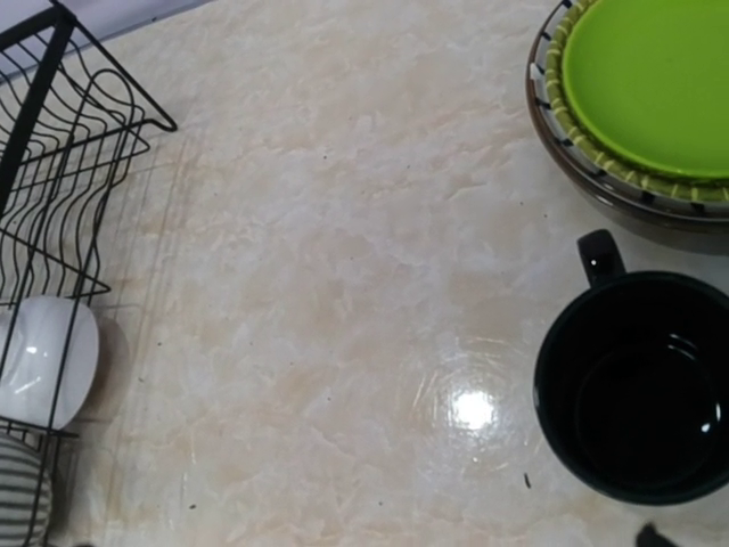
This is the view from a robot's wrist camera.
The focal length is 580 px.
The straight-line distance between the surface at (37, 217) and the dark mug at (638, 399) is 55.4 centimeters.
Looking through the camera, the striped plate at (547, 114) is about 32.0 centimeters away.
The range from the camera to the dark mug at (638, 399) is 26.7 centimeters.
Straight-line distance, the surface at (260, 329) to the striped plate at (547, 114): 22.9 centimeters.
The estimated depth of the surface at (37, 217) from the camera is 54.4 centimeters.
The image puts the surface at (85, 185) at a depth of 55.5 centimeters.
Between the surface at (640, 149) and the surface at (260, 329), the one that comes first in depth is the surface at (640, 149).
